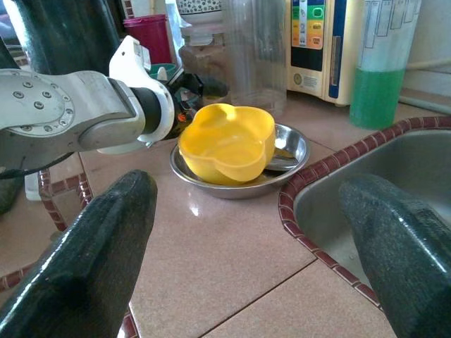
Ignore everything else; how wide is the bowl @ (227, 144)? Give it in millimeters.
105 mm.
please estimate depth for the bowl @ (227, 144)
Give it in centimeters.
35.4 cm.
